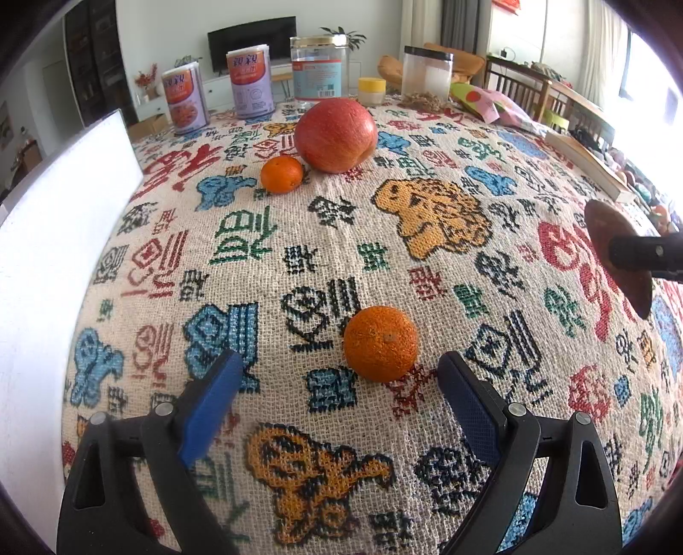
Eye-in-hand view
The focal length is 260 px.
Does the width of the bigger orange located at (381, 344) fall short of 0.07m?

Yep

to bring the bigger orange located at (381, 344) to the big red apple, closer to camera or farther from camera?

Farther

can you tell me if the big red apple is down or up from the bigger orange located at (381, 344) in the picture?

Up

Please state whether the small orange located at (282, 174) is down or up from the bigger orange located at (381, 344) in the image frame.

Up

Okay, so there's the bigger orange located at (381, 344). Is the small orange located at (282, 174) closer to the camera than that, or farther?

Farther

